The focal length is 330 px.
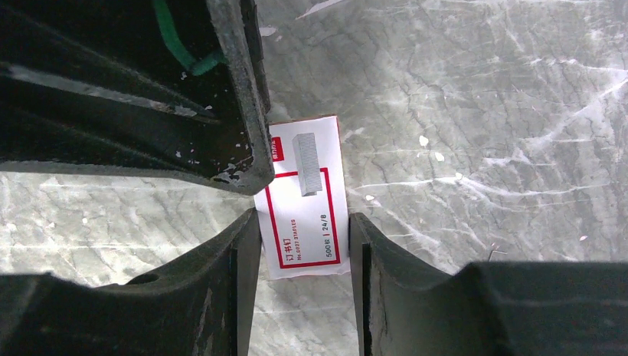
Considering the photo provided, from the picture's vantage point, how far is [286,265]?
14.6 centimetres

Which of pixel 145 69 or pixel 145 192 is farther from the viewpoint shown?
pixel 145 192

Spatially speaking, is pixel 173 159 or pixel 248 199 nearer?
pixel 173 159

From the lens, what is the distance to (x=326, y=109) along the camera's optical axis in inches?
5.70

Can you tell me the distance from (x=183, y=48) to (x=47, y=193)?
0.428 ft

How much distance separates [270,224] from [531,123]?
12.6cm

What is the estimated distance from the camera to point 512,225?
15.9 centimetres

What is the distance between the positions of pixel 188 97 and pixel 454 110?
0.385ft

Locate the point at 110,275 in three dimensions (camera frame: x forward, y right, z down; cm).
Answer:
(15.7, -9.6, 4.6)

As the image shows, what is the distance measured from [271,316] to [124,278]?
0.07 metres

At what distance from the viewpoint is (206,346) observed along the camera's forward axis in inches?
2.81

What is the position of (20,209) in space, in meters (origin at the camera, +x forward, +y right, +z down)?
(0.150, -0.131, 0.014)

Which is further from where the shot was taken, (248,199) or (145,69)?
(248,199)

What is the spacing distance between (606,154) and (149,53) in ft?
0.63

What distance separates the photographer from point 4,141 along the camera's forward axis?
6.4cm

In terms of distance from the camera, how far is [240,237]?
0.359 ft

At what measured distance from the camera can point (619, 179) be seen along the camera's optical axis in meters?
0.16

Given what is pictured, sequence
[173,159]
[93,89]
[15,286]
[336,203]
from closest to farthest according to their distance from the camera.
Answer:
[15,286]
[93,89]
[173,159]
[336,203]

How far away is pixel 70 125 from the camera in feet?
0.24

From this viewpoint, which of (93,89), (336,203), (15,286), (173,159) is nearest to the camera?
(15,286)

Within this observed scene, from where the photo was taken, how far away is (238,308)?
97mm

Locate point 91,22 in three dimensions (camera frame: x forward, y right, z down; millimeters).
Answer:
(57, -38, -27)

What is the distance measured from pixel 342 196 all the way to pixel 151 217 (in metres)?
0.09
